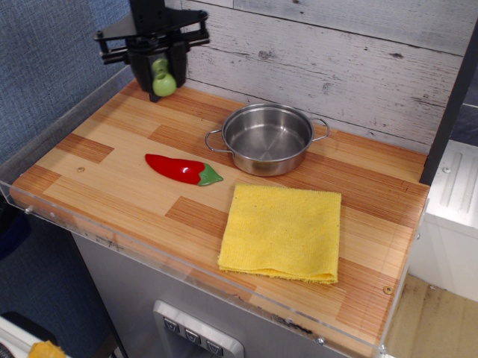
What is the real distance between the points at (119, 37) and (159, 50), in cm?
3.9
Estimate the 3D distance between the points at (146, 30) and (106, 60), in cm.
4.9
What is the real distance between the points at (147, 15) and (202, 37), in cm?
5.9
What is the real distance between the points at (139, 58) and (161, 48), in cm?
2.4
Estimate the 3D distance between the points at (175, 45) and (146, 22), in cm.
3.4
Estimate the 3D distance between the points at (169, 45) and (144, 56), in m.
0.03
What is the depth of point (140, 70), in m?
0.42
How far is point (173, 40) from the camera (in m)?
0.42
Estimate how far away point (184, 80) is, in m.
0.45
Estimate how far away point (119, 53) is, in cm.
41.1
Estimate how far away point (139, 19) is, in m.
0.39
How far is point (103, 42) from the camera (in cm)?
40.1
